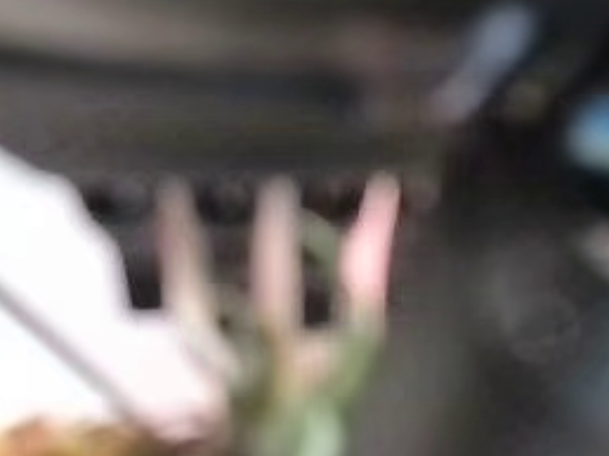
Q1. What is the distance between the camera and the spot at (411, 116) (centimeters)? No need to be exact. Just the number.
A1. 6

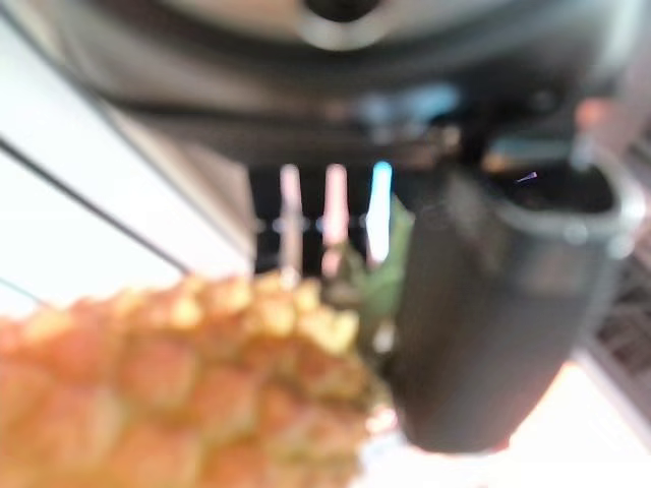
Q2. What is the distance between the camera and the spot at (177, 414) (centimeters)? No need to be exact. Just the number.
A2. 7

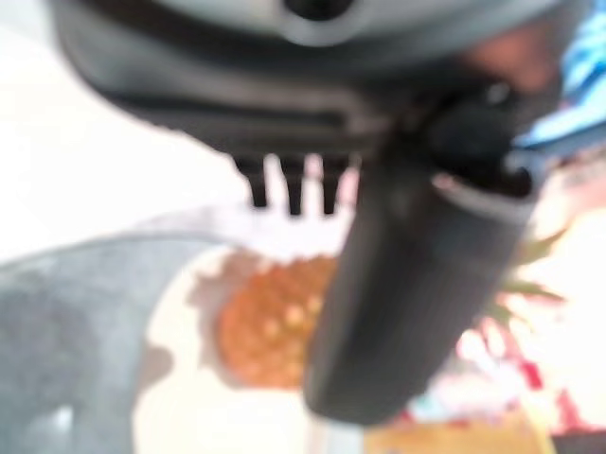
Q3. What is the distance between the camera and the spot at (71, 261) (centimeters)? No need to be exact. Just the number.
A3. 13

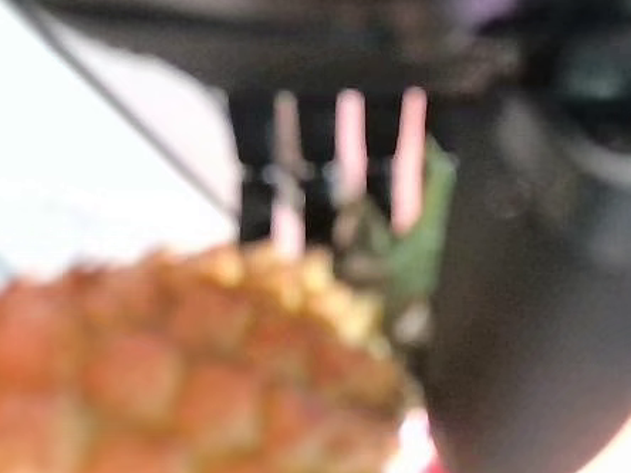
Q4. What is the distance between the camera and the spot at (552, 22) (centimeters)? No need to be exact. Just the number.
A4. 5

